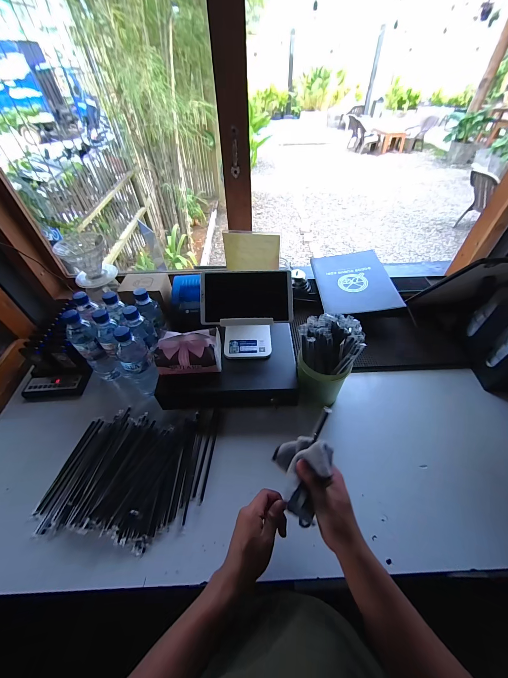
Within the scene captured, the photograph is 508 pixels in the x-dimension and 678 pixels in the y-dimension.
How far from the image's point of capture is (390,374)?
0.746 m

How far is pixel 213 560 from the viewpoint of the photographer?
45.3 cm

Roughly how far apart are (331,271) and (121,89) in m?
2.215

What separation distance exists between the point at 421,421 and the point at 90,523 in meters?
0.723

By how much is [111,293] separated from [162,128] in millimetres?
2211

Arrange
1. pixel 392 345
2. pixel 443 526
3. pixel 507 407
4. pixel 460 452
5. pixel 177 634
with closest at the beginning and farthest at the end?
1. pixel 177 634
2. pixel 443 526
3. pixel 460 452
4. pixel 507 407
5. pixel 392 345

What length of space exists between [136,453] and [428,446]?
0.638 m

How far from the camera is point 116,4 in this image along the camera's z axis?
164.1 centimetres

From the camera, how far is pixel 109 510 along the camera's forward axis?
0.475m

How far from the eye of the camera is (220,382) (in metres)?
0.662

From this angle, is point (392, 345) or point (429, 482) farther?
point (392, 345)

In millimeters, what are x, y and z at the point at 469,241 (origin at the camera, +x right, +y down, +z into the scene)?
(682, -307, 812)

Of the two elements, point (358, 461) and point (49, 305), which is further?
point (49, 305)

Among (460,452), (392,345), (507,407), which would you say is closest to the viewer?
(460,452)

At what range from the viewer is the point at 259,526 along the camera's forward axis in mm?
390

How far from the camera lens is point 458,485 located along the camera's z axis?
52.9 centimetres

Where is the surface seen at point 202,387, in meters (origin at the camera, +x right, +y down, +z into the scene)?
(-0.130, 0.124, 0.653)

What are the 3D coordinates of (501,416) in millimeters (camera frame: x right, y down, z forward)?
(591, 184, 614)

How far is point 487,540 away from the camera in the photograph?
47.2 centimetres

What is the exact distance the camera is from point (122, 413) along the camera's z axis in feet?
2.082

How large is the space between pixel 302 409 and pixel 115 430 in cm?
44.0

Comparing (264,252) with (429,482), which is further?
(264,252)

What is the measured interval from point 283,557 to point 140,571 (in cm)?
24.8
